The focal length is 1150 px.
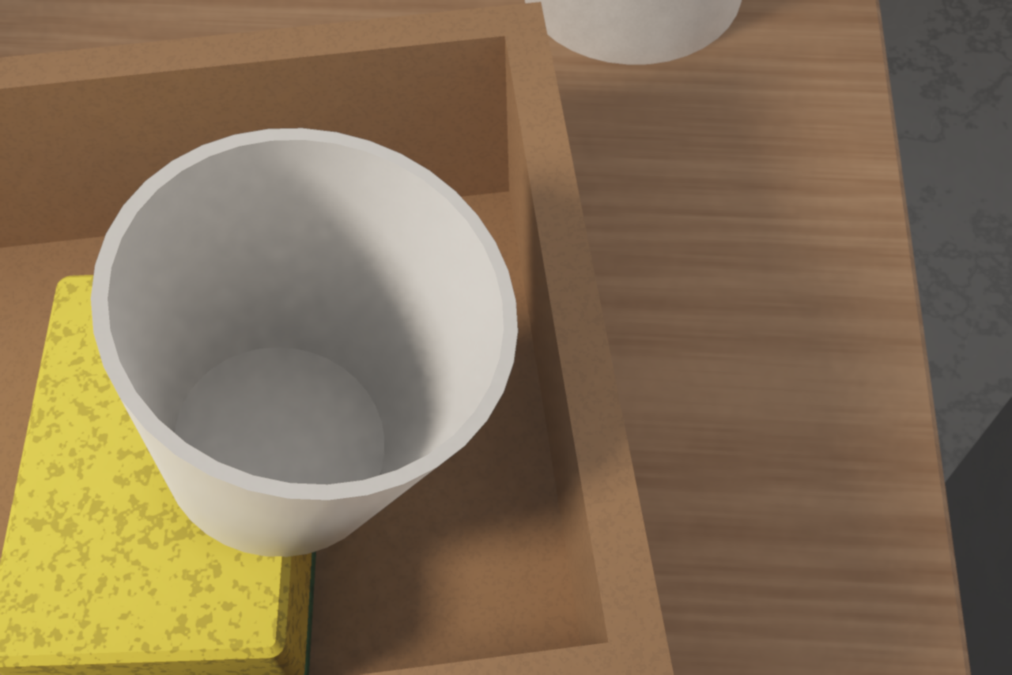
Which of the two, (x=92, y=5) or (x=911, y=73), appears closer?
(x=92, y=5)

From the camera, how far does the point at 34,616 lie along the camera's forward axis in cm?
28.0

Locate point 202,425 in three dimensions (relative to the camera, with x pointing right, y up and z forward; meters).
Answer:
(-0.078, -0.023, 0.293)

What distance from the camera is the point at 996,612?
87.7cm

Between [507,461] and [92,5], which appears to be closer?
[507,461]

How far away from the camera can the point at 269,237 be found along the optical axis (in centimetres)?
27.2

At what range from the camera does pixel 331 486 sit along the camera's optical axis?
0.707 ft

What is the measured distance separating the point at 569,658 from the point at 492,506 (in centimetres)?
9.8

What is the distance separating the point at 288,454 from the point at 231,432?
0.01 meters

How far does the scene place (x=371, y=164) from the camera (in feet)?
0.84

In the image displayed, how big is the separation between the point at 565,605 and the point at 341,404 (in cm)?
8.3

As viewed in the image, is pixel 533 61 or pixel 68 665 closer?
pixel 68 665

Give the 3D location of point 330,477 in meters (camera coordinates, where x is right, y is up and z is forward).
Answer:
(-0.045, -0.036, 0.296)

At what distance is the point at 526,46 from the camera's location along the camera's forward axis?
0.33 meters

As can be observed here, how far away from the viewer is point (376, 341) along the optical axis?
296 millimetres

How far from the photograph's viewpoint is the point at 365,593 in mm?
320

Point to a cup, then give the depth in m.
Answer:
(300, 331), 0.304 m

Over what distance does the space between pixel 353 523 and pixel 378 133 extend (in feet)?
0.47
